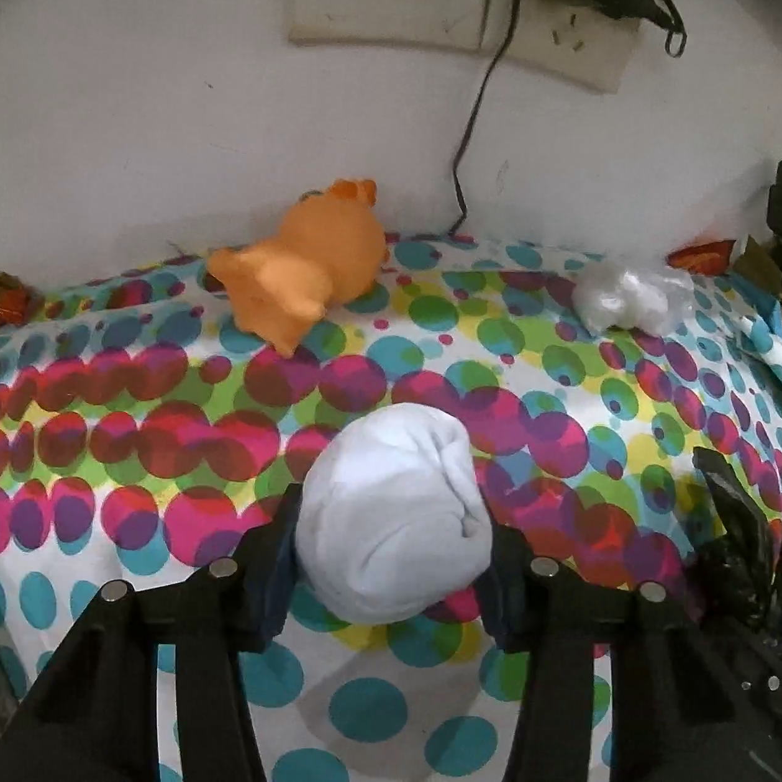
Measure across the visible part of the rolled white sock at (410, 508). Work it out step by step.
True size: about 5.0 cm
Edges: (295, 539), (479, 491)
Size in pixels = sqrt((479 - 295)^2 + (539 - 491)^2) = 190 px
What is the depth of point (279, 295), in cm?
12.7
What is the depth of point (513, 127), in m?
0.157
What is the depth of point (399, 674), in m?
0.098
